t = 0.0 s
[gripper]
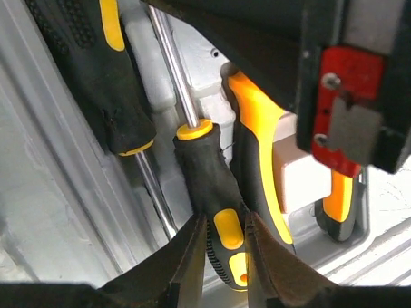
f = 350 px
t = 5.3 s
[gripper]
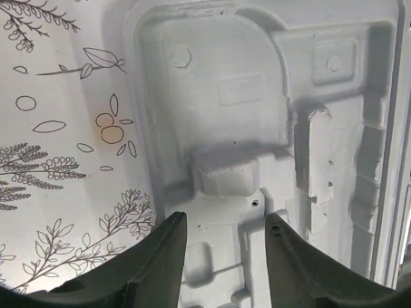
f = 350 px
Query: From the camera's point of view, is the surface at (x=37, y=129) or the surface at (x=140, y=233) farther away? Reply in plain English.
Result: When the surface at (x=140, y=233) and the surface at (x=37, y=129) are compared by camera distance, the farther is the surface at (x=140, y=233).
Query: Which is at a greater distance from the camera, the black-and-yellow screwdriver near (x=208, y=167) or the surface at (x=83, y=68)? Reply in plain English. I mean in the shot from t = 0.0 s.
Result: Measured from the camera, the farther of the black-and-yellow screwdriver near (x=208, y=167) and the surface at (x=83, y=68) is the black-and-yellow screwdriver near (x=208, y=167).
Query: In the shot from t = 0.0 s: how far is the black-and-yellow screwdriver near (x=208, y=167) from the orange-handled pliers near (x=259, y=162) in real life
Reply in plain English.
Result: The distance of the orange-handled pliers near (x=259, y=162) from the black-and-yellow screwdriver near (x=208, y=167) is about 2.1 centimeters.
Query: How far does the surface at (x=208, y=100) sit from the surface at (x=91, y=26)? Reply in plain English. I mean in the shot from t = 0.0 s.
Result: The straight-line distance between the surface at (x=91, y=26) and the surface at (x=208, y=100) is 4.7 centimeters.
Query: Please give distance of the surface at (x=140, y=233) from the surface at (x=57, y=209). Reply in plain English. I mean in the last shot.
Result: The direct distance between the surface at (x=140, y=233) and the surface at (x=57, y=209) works out to 3.7 centimeters.
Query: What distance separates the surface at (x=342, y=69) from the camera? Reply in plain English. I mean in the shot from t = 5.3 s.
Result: From where the picture was taken, the surface at (x=342, y=69) is about 15.9 centimeters away.
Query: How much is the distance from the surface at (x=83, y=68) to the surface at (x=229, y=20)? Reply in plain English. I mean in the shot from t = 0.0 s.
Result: As the crow flies, the surface at (x=83, y=68) to the surface at (x=229, y=20) is 5.1 centimeters.
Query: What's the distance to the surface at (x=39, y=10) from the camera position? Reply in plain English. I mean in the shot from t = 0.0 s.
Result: The estimated depth of the surface at (x=39, y=10) from the camera is 10.3 centimeters.
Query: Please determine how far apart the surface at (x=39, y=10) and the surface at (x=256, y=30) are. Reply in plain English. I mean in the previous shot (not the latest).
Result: The surface at (x=39, y=10) and the surface at (x=256, y=30) sit about 6.4 centimeters from each other.
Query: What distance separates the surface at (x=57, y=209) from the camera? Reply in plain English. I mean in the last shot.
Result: The image puts the surface at (x=57, y=209) at a depth of 14.9 centimeters.
